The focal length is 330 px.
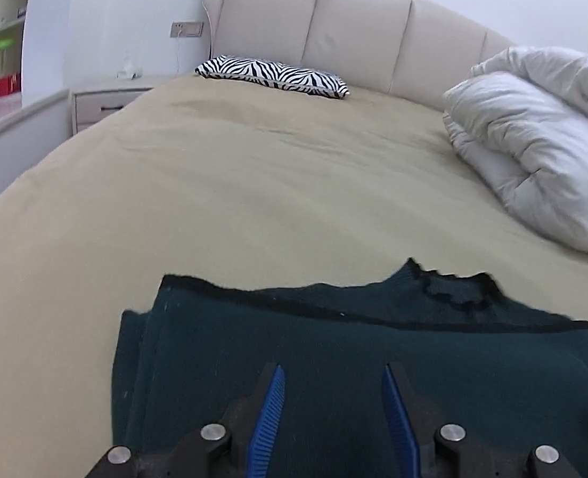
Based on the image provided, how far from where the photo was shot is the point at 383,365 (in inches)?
7.00

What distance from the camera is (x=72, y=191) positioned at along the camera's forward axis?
318 mm

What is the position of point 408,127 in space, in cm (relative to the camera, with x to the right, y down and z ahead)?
(35.3, -36.5, 95.5)

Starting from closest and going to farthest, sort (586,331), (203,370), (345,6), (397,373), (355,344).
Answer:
(397,373) < (203,370) < (355,344) < (586,331) < (345,6)

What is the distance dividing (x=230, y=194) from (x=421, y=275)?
215mm

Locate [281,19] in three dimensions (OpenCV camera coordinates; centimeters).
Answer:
(-8.7, -100.5, 124.4)

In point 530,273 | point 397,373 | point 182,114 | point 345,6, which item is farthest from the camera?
point 345,6

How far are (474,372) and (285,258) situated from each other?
175 mm

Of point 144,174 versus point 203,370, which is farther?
point 144,174

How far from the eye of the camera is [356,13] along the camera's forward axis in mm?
1224

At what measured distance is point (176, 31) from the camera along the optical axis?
4.500 feet

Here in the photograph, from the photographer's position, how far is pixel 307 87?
110.7 cm

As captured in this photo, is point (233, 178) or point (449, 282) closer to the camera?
point (449, 282)

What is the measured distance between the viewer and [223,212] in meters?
0.320

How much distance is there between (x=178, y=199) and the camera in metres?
0.330

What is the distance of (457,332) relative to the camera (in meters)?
0.218

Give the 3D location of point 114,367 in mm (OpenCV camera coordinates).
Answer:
(-106, 68, 156)

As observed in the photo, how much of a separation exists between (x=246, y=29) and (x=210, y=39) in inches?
9.93

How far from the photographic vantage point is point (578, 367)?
19.0 cm

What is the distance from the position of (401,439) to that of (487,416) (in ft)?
0.424

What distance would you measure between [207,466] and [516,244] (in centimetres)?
49.2

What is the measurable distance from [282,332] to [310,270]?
87mm

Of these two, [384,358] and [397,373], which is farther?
[384,358]
